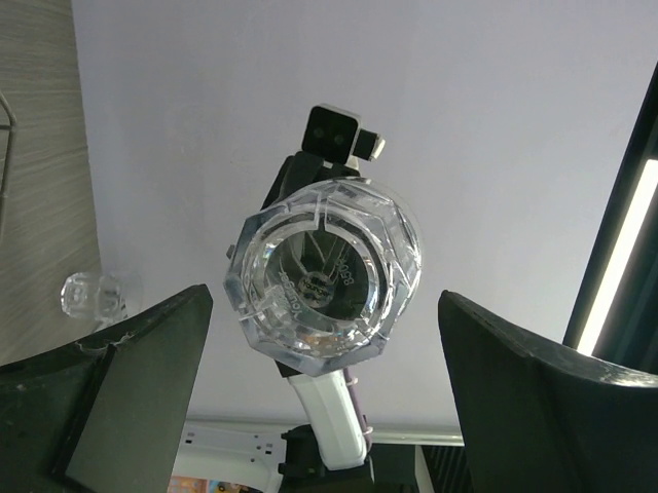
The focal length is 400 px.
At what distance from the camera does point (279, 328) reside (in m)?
0.138

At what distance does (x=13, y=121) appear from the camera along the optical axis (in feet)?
1.469

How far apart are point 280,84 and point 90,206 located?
1.202 ft

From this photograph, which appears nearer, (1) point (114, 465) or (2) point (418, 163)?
(1) point (114, 465)

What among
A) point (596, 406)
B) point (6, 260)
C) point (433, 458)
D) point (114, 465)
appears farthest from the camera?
point (433, 458)

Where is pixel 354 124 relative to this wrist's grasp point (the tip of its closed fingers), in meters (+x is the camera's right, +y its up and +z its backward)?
(0.022, 0.118, -0.178)

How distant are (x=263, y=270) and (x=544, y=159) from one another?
2.339ft

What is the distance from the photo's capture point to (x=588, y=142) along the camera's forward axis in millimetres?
693

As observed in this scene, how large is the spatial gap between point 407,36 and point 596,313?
2.071m

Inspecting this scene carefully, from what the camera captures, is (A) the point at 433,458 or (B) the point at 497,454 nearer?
(B) the point at 497,454

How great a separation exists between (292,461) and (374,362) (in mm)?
365

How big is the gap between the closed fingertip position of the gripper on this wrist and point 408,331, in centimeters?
71.3

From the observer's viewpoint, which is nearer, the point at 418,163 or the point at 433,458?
the point at 418,163

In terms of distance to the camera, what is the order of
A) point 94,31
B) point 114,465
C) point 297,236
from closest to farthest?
point 114,465, point 297,236, point 94,31

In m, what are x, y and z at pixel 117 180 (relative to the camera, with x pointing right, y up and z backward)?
(-0.367, 0.117, -0.692)

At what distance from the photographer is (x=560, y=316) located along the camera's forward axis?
32.39 inches

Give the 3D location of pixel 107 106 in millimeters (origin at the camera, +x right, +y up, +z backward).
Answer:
(-362, 231, -649)

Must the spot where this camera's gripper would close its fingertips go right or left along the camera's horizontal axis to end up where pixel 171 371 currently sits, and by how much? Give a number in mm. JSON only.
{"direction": "left", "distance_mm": 42}

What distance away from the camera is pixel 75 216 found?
0.605 m

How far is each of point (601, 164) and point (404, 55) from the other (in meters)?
0.404

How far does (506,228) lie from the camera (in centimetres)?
75.0

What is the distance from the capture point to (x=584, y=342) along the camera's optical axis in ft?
7.072

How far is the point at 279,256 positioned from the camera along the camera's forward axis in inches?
5.39

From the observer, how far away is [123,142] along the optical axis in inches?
26.70

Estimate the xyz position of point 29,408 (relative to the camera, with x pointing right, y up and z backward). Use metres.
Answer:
(-0.044, -0.024, -0.058)

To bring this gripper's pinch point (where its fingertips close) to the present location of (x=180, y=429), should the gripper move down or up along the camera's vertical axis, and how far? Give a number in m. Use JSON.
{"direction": "down", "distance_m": 0.038}

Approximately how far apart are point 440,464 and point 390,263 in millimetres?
3192
